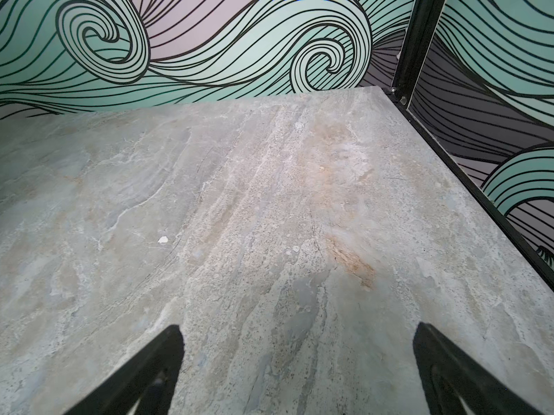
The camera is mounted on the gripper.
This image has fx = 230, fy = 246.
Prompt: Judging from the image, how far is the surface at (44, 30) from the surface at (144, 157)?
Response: 0.228 meters

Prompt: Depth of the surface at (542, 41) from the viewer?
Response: 0.209 meters

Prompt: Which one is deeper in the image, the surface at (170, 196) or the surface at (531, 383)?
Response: the surface at (170, 196)

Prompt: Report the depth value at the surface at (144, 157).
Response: 0.307 meters

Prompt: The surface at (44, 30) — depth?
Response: 0.345 meters

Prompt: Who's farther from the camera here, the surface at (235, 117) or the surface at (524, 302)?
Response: the surface at (235, 117)

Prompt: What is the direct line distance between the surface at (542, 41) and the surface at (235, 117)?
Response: 0.358 meters

